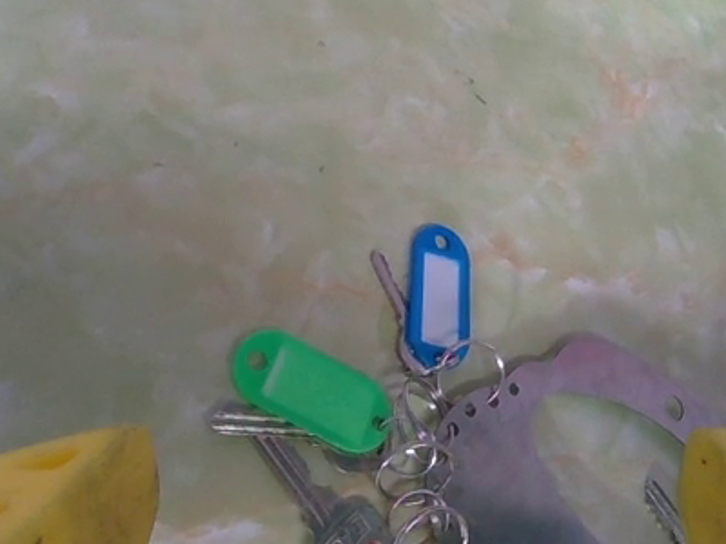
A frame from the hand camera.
(1) Please state how far the blue tag at (438, 292) has to travel left/right, up/down and forward/back, in directions relative to the camera, to get to the green tag at (311, 388).
(A) 3.6 cm to the right, 2.2 cm up, 3.5 cm back
(B) 3.6 cm to the left, 2.2 cm up, 3.5 cm back
(C) 3.6 cm to the left, 2.2 cm down, 3.5 cm back
(D) 3.6 cm to the right, 2.2 cm down, 3.5 cm back
Solution: (C)
(2) Is the green tag at (311, 388) over 0.95 cm wide?
(A) Yes
(B) No
Solution: (A)
